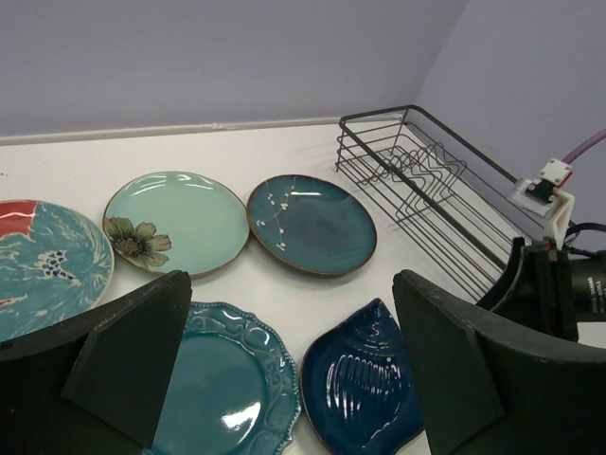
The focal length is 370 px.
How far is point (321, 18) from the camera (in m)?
0.681
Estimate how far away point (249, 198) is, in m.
0.573
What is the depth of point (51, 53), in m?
0.517
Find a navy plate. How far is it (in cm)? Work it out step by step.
Position in the image: (308, 222)
Endpoints: (251, 194), (371, 254)
Size in pixels = √((371 - 251)² + (254 - 194)²) = 134 px
Actual size ≈ 21.0 cm
Depth = focal length × actual size / size in pixels = 370 × 21.0 / 134 = 58.0 cm
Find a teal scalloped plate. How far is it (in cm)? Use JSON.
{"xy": [232, 403], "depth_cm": 39.0}
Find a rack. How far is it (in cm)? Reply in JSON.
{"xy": [415, 168], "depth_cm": 82.5}
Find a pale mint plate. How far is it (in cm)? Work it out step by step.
Position in the image: (171, 220)
Endpoints: (105, 215), (248, 230)
Size in pixels = √((248 - 105)² + (230 - 215)²) = 144 px
Actual size ≈ 19.1 cm
Depth = focal length × actual size / size in pixels = 370 × 19.1 / 144 = 49.1 cm
